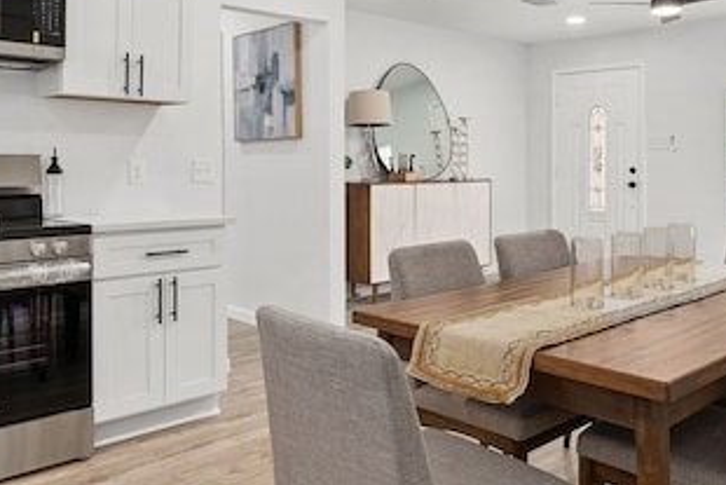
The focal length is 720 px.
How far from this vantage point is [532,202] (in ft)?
25.8

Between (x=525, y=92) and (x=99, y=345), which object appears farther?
(x=525, y=92)

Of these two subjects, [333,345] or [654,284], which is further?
[654,284]

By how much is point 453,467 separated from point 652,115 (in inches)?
236

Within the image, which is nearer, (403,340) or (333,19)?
(403,340)

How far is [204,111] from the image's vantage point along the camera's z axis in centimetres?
380

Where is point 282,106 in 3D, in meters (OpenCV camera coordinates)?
(-0.54, -0.92, 4.76)

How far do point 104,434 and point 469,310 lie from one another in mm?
1940

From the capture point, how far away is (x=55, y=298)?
2909 mm

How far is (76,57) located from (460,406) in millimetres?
2182

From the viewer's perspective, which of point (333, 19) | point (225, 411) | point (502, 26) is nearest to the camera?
point (225, 411)

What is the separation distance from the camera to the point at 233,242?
5362mm

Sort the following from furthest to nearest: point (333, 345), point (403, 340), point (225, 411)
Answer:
point (225, 411), point (403, 340), point (333, 345)

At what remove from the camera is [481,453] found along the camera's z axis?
5.89 feet

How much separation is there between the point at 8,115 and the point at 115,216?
67 centimetres

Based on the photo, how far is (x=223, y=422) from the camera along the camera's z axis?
349 cm

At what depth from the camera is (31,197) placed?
3.26 meters

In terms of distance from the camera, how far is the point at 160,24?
330 centimetres

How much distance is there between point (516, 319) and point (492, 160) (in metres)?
5.66

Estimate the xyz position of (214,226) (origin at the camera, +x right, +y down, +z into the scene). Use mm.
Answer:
(-686, -87, 3376)

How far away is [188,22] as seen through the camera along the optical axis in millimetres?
3385

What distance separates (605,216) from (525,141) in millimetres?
1235

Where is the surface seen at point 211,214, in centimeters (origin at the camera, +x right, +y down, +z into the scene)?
(-77, -16, 373)
